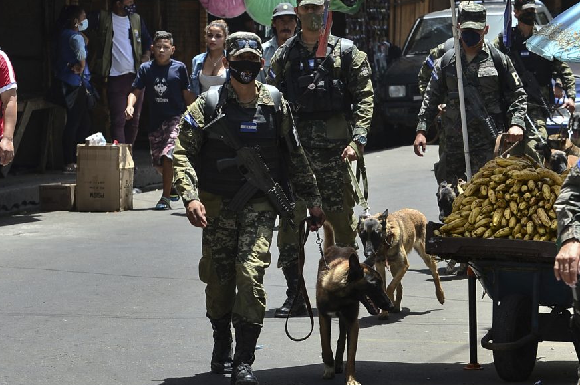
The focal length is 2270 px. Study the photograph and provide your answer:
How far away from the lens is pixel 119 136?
27936 millimetres

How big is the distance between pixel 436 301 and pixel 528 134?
2260mm

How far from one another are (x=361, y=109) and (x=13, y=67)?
14.9m

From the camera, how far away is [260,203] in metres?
12.5

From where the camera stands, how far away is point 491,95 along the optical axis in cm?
1754

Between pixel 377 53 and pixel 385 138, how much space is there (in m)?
3.60

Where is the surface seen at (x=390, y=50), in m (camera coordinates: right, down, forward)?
(1.76, -2.48, 39.62)

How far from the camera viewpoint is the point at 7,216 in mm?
24544

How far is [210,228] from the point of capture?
12.6 m

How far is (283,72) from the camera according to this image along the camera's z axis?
15738 millimetres

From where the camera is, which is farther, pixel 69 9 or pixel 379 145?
pixel 379 145

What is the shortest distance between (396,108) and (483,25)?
19144mm

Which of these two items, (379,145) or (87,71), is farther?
(379,145)

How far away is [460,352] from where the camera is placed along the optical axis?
13880 mm

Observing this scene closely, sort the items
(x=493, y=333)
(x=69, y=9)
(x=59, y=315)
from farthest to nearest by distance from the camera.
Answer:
(x=69, y=9), (x=59, y=315), (x=493, y=333)

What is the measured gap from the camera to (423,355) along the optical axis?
13.8 meters

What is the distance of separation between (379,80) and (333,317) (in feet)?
87.4

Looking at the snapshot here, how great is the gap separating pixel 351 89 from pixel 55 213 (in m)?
9.83

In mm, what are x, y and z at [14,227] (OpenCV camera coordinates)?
(-2816, 358, 23124)

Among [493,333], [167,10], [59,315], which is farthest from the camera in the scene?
[167,10]

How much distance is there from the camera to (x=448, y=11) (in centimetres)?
3682

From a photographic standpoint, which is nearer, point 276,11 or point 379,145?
point 276,11

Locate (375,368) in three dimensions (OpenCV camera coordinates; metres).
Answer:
(0.49, 1.02, 13.10)
